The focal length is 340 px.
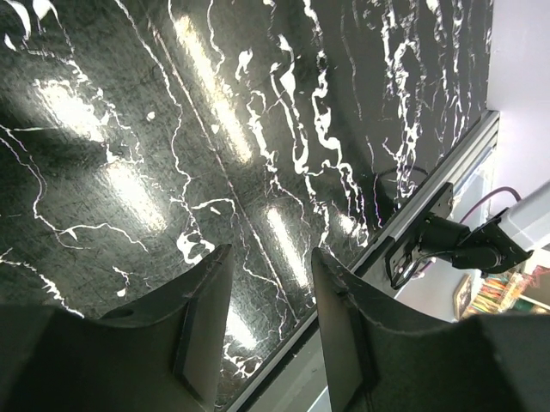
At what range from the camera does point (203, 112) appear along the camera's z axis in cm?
23.9

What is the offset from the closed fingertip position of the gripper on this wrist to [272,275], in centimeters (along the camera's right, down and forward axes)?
(-0.2, 4.8, 19.3)

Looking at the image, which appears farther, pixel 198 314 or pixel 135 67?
pixel 135 67

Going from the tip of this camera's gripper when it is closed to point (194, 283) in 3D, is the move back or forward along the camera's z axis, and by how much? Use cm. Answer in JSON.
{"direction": "back", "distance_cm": 5.3}

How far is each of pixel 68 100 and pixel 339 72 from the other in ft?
0.764

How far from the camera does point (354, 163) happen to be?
0.380 meters

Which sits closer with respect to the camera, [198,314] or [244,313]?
[198,314]

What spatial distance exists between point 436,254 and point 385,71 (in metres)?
0.298

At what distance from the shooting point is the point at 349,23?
1.012 ft

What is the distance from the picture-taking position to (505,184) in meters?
0.742

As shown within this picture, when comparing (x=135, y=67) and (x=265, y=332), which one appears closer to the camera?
(x=135, y=67)

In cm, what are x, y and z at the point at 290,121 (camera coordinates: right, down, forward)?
(1.2, -7.7, 29.6)

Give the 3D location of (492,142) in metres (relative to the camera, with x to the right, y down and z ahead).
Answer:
(0.445, -0.136, 0.681)

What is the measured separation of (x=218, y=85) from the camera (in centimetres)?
24.0

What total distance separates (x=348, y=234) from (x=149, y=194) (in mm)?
260

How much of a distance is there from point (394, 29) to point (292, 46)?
0.151m

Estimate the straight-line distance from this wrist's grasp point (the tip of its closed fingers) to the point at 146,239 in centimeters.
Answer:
12.7

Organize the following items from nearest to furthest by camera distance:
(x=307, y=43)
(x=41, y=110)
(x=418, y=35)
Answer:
1. (x=41, y=110)
2. (x=307, y=43)
3. (x=418, y=35)

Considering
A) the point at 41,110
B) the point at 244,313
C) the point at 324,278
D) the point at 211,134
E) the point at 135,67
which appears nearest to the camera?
the point at 324,278

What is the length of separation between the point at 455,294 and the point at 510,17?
1.916 feet

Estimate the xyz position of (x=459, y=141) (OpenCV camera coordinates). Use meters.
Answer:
(0.311, -0.116, 0.565)

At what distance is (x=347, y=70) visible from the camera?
1.069 ft

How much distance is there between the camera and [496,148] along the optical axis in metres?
0.701

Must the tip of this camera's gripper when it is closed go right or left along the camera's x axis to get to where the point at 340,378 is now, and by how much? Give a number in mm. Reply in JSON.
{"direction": "right", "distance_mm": 20}

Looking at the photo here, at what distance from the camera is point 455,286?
0.784 metres

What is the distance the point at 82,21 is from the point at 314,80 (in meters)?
0.187

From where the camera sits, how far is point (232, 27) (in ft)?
0.766
